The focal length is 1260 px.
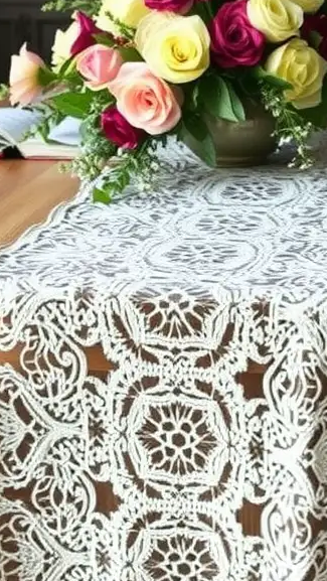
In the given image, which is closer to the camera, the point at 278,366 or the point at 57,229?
the point at 278,366

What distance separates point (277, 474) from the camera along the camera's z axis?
108 centimetres

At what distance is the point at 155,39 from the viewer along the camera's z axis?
1377 millimetres

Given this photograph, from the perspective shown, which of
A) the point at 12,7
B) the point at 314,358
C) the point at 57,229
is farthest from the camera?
the point at 12,7

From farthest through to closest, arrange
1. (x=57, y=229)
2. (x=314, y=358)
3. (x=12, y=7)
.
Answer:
(x=12, y=7)
(x=57, y=229)
(x=314, y=358)

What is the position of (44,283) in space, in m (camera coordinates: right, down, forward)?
(-0.10, -0.01, 1.11)

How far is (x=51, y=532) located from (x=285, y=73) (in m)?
0.58

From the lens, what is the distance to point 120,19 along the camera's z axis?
1.45 metres

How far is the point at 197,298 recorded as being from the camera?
42.1 inches

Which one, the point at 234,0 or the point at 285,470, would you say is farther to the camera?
the point at 234,0

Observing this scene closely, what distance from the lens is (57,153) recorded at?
69.4 inches

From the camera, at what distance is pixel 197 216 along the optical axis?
134 centimetres

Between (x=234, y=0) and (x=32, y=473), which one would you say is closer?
(x=32, y=473)

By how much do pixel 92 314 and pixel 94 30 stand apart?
509 mm

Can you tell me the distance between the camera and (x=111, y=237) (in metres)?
1.27

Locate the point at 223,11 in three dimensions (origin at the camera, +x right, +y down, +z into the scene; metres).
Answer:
(0.07, -0.31, 1.41)

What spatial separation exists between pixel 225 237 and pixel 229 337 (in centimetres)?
22

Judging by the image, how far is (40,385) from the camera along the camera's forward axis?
111 centimetres

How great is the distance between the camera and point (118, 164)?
1.44 metres

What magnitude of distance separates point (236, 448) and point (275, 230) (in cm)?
28

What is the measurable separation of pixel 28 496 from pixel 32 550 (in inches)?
1.9

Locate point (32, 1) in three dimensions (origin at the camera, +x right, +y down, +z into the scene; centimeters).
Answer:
(-42, -92, 399)

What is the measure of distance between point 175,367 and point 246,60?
46cm
